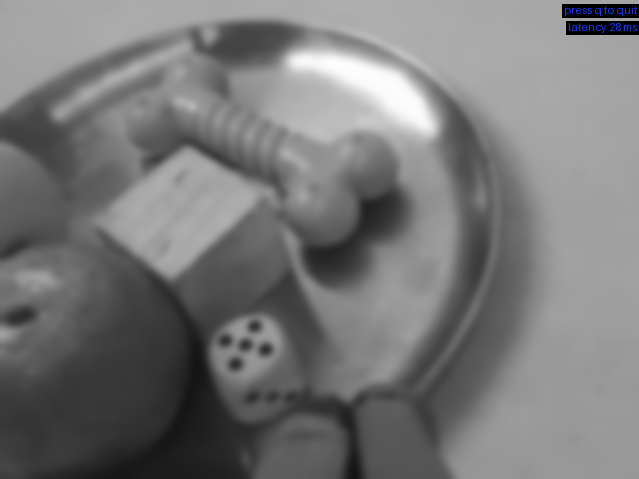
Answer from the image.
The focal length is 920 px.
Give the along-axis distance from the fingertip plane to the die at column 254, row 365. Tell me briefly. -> Estimated 185 millimetres.
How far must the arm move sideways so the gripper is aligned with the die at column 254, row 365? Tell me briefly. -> It comes to 34 millimetres to the left.
